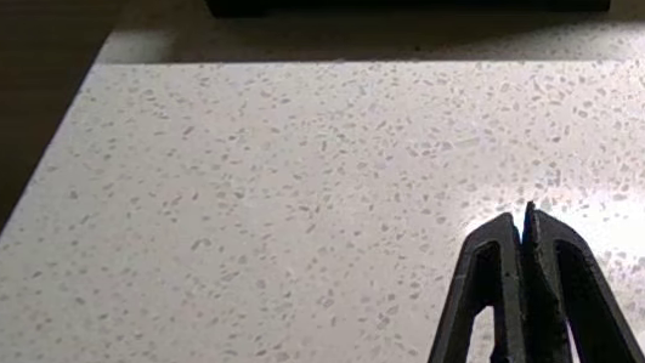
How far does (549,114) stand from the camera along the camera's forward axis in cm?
35.6

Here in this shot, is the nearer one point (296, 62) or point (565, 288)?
point (565, 288)

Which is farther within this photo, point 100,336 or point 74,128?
point 74,128

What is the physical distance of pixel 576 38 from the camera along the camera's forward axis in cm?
38.6

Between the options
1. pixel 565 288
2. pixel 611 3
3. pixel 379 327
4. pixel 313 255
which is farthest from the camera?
pixel 611 3

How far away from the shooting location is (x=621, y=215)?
31.0 centimetres

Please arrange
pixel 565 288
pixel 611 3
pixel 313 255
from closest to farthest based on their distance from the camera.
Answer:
1. pixel 565 288
2. pixel 313 255
3. pixel 611 3

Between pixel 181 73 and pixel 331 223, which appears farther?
pixel 181 73

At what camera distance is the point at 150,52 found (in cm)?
45.2

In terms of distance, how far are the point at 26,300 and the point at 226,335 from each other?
0.10m

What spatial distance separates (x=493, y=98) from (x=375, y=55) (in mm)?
69

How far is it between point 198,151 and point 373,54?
10.0 cm

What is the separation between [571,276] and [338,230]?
0.23 meters

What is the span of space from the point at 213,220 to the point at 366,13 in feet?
0.48

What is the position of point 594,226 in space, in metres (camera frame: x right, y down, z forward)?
(0.111, 0.018, 0.310)

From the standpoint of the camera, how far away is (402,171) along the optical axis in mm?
354

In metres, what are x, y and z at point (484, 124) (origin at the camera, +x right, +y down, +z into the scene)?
(0.075, -0.026, 0.362)

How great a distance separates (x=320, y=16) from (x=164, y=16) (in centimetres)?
9.1

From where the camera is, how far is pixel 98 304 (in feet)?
1.14

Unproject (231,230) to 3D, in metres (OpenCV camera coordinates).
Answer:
(-0.038, 0.022, 0.355)

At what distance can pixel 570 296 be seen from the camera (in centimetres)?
10.6

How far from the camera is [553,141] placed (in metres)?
0.35

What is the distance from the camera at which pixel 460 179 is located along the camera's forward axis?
34.3cm
